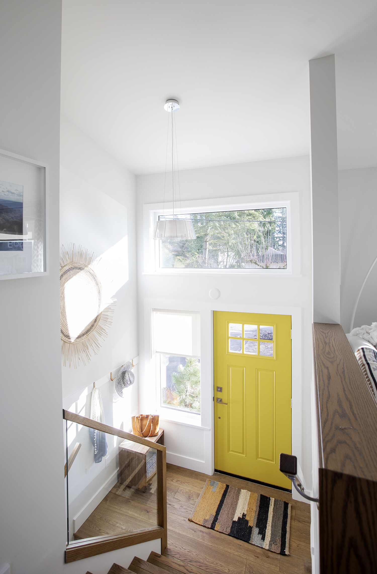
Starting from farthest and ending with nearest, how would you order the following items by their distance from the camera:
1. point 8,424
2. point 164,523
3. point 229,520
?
point 229,520, point 164,523, point 8,424

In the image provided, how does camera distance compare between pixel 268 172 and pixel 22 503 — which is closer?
pixel 22 503

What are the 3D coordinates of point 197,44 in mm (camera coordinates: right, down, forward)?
(44, -1175, 1424)

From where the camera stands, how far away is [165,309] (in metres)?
3.44

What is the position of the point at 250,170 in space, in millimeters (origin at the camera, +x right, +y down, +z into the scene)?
(635, -1187, 2998)

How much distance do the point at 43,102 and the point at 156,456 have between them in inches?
85.3

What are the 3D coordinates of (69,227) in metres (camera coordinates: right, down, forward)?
(-0.94, -0.47, 2.33)

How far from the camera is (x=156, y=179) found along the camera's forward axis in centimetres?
340

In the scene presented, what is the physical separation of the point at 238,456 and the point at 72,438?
97.1 inches

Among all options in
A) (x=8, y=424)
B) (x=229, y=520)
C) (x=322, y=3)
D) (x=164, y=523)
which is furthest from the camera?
(x=229, y=520)

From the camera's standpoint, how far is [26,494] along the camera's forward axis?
103cm

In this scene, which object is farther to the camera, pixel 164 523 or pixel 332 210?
pixel 164 523

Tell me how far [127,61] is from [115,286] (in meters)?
1.96

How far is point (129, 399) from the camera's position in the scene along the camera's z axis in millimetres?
3363

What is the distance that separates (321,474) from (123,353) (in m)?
3.00

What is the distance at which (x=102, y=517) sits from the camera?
162 centimetres

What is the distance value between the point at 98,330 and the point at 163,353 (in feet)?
3.49

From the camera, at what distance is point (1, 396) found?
945 mm

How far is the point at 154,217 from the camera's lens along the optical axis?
11.4ft

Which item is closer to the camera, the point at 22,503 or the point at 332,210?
the point at 22,503

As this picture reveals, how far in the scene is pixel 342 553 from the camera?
40cm

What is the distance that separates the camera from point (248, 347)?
3201 mm

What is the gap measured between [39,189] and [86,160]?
5.44ft
